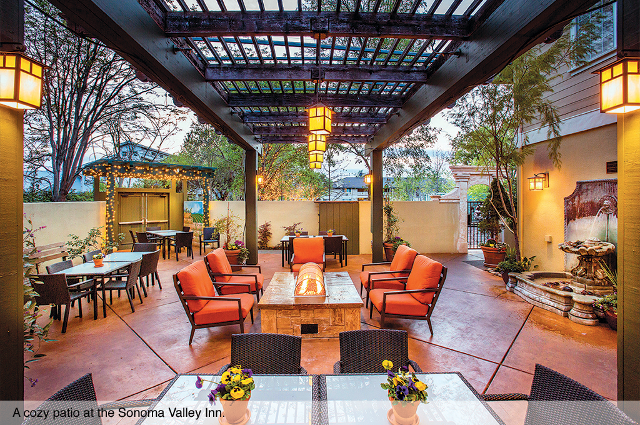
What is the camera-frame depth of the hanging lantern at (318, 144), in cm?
394.9
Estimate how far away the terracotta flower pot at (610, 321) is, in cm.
343.8
